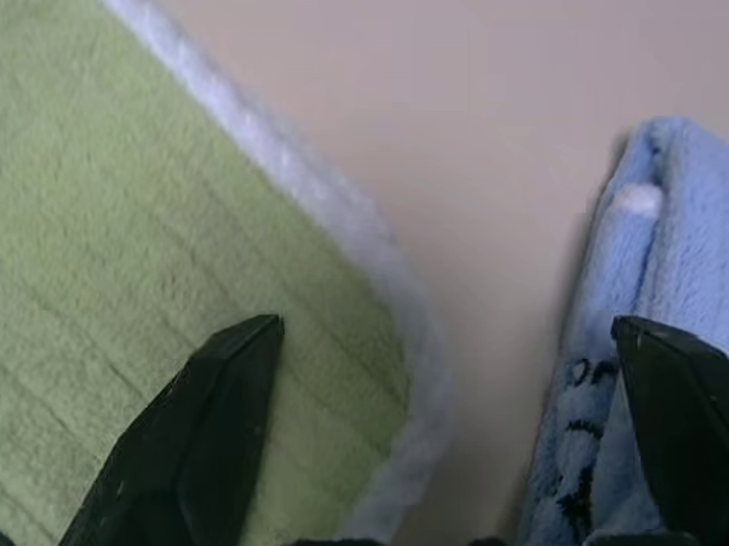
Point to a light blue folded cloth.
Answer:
[726,315]

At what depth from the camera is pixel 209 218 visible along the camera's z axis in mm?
144

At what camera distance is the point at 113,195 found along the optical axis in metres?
0.138

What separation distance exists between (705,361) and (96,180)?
128 millimetres

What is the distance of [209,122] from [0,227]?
0.169ft

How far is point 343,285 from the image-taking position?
15.1cm

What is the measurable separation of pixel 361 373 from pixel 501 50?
0.108 meters

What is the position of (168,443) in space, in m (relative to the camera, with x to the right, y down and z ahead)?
(-0.026, 0.023, 0.081)

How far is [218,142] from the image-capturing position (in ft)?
0.489

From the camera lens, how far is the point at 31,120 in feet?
0.444

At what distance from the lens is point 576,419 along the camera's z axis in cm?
14.6

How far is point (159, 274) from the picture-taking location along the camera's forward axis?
139 millimetres

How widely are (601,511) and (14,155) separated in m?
0.152

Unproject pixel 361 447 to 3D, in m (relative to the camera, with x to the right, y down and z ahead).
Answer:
(-0.001, 0.043, 0.146)

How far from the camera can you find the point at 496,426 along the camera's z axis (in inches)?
6.21
